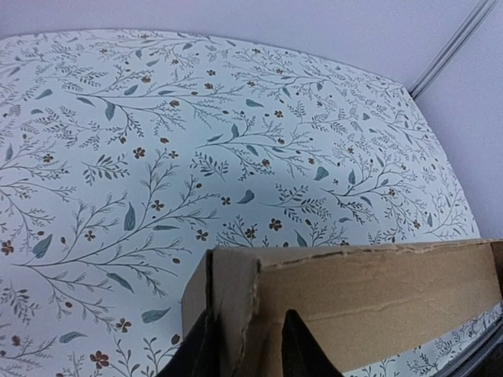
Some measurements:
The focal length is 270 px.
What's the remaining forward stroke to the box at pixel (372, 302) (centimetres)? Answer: 3.4 cm
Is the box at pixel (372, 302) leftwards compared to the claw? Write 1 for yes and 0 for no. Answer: 0
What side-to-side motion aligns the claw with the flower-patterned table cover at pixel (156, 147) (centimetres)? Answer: 12.4 cm to the left
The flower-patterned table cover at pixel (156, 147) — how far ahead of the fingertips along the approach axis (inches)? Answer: 10.5 in
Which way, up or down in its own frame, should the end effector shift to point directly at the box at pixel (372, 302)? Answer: down
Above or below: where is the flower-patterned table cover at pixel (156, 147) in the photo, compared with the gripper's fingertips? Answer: above
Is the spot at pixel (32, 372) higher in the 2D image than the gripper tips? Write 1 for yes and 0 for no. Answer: 0
